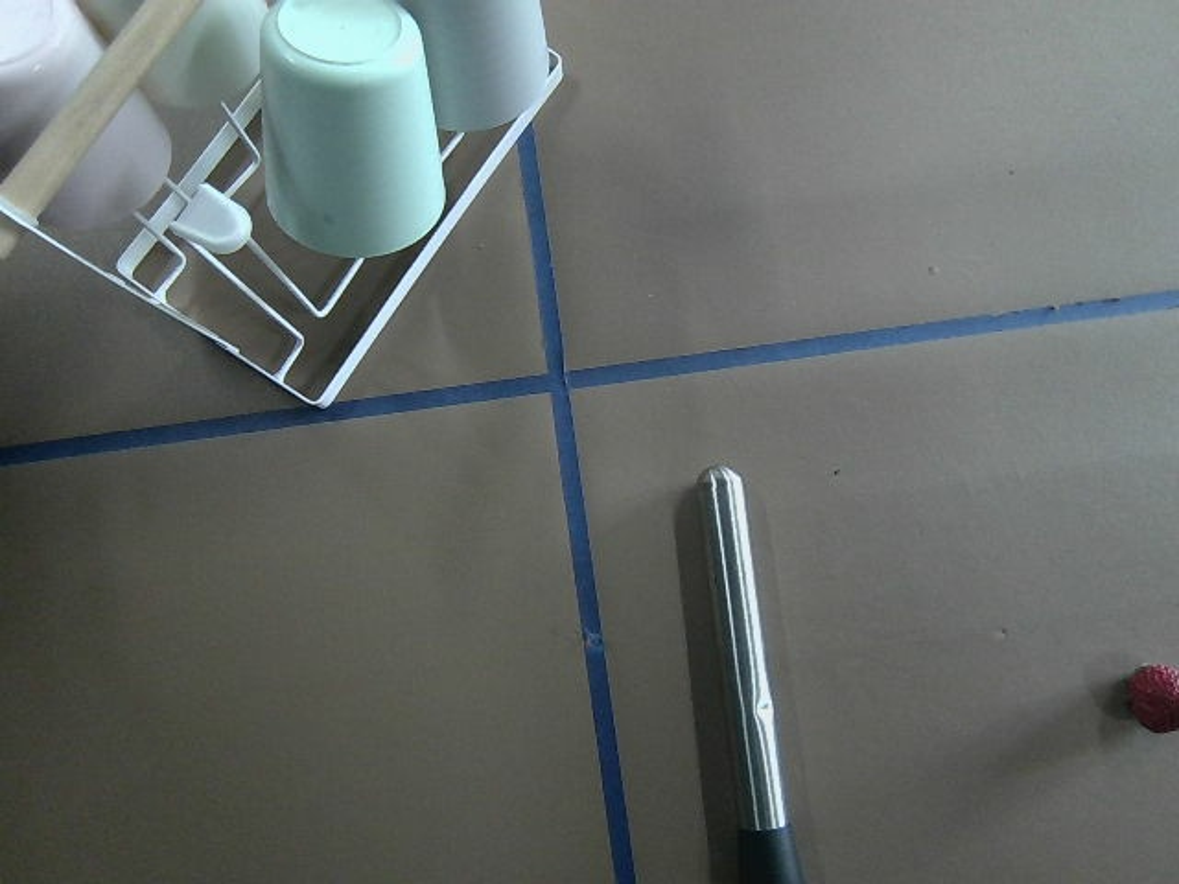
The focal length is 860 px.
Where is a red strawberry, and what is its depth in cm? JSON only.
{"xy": [1165, 704], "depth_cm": 40.1}
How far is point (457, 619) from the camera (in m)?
0.431
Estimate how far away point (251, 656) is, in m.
0.428
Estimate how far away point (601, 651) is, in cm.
42.9
